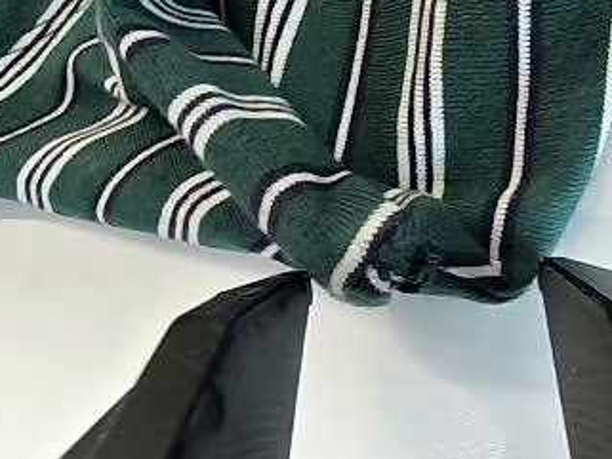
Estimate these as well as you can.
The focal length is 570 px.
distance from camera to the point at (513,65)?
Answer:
10.6 cm
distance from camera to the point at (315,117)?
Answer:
12.5 cm
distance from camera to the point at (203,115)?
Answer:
11.6 cm
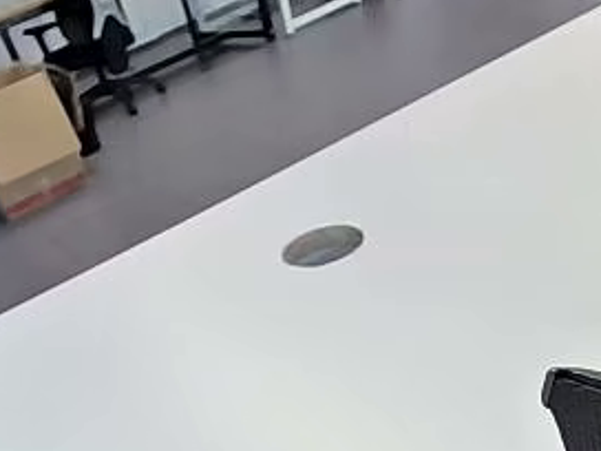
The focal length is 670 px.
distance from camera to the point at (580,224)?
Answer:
43.5 cm
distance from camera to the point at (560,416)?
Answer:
10.4 cm
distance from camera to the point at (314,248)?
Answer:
47.9 cm
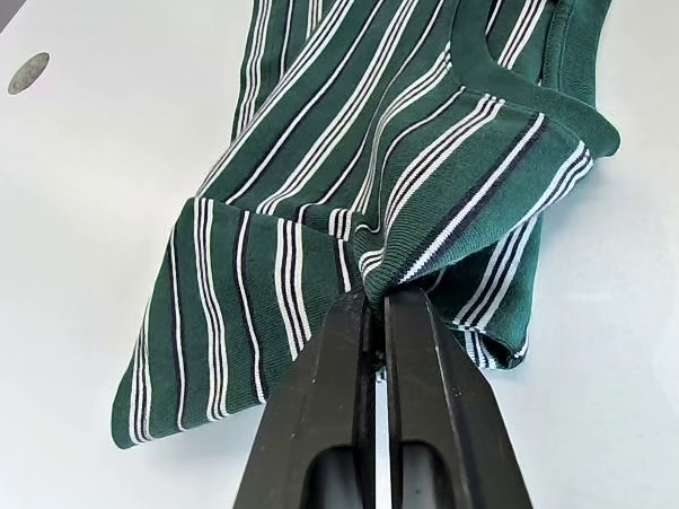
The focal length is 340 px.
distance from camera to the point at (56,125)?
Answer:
31.5 cm
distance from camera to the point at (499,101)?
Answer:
14.8 cm
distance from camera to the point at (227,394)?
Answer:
13.5 cm
